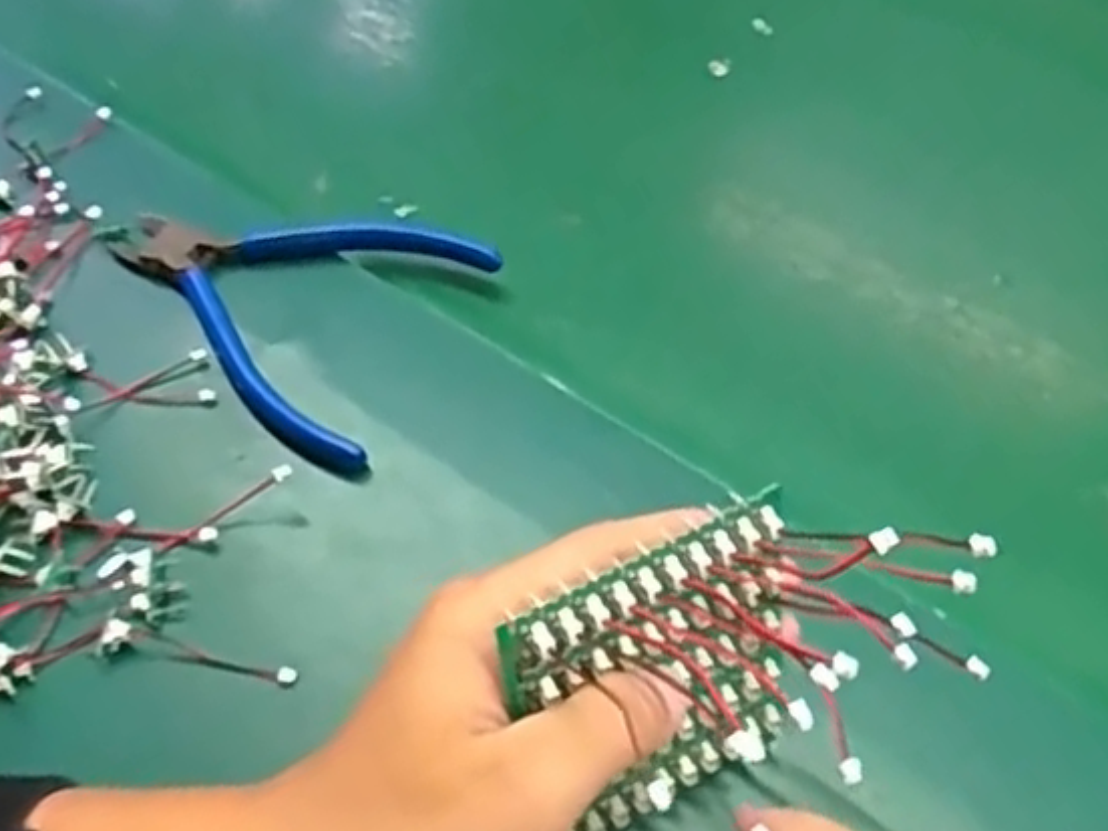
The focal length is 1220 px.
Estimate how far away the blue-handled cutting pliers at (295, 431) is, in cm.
44.8
